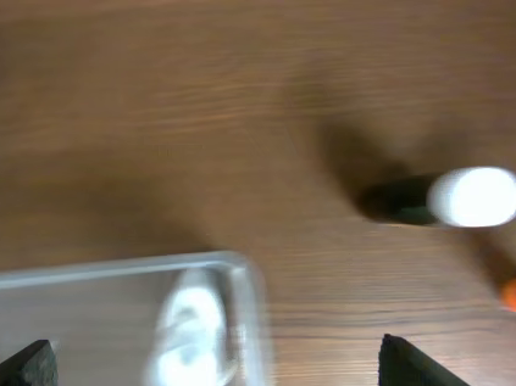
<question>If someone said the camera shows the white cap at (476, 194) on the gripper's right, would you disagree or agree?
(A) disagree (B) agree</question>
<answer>(B)</answer>
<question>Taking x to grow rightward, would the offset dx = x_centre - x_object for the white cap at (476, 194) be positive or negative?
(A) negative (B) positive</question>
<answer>(A)</answer>
